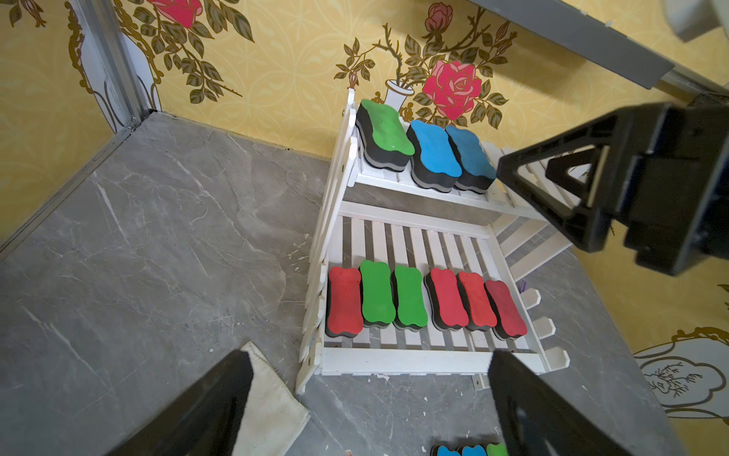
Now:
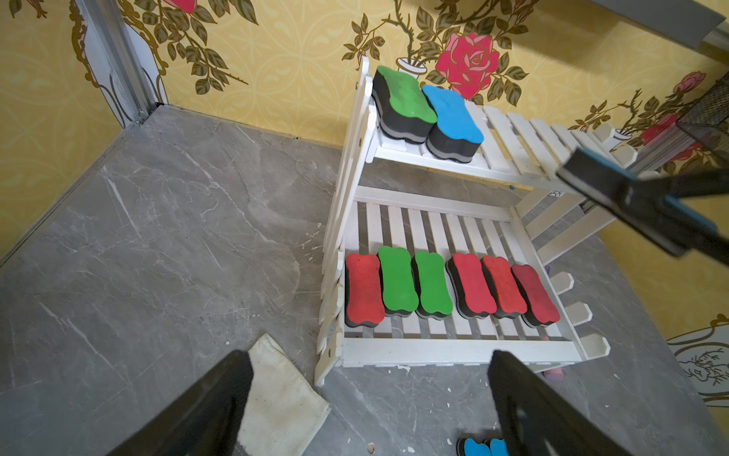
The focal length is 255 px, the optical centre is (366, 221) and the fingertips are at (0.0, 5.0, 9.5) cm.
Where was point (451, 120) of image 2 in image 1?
[434, 155]
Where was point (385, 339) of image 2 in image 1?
[363, 349]
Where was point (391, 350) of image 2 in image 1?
[368, 359]
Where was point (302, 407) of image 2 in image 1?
[282, 414]
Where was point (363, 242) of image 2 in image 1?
[348, 254]
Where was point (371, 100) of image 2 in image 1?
[354, 131]
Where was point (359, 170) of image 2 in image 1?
[342, 192]
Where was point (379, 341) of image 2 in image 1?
[357, 351]
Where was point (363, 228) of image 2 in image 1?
[347, 241]
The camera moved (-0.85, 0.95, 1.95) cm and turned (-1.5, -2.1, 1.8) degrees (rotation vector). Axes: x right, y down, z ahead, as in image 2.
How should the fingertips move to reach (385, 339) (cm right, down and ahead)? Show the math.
In image 1: (363, 349)
Lens distortion: small
Without the rotation = (363, 349) rotated by (1.5, 2.1, -1.8) degrees = (376, 341)
Shift in x = 376 - 385 = -9 px, too small to triangulate
Depth ~ 24.2 cm
Right of the camera ~ 1.8 cm
Down from the camera ~ 10.5 cm
Offset = (right, down, depth) - fingertips = (1.8, 10.5, 24.2) - (0.0, 5.0, 9.5) = (1.8, 5.5, 14.7) cm
Is that point where the fingertips would close? no
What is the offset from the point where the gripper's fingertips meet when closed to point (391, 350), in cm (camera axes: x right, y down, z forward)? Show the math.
In image 1: (368, 359)
Lens distortion: small
Without the rotation = (368, 359) rotated by (1.5, 2.1, -1.8) degrees = (381, 350)
Shift in x = 381 - 391 = -10 px
Pixels from centre = 381 - 366 = 15 px
Depth = (focal length * move right - pixels from centre * move ahead) / shift = (255 * (-0.85) - 15 * 1.95) / (-10) = (-216.75 - 29.25) / (-10) = -246 / (-10) = 24.6 cm
Right of the camera ~ 2.5 cm
Down from the camera ~ 11.7 cm
Offset = (right, down, depth) - fingertips = (2.5, 11.7, 24.6) - (0.0, 5.0, 9.5) = (2.5, 6.7, 15.1) cm
Is that point where the fingertips would close? no
